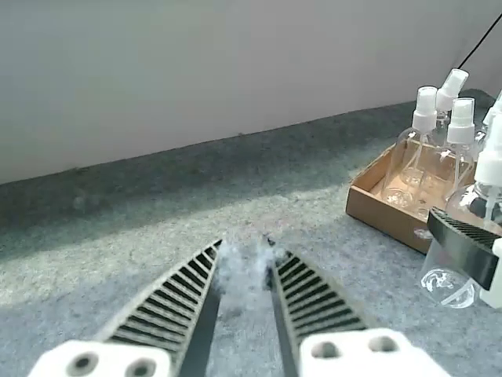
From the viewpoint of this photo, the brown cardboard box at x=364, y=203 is 394 millimetres away.
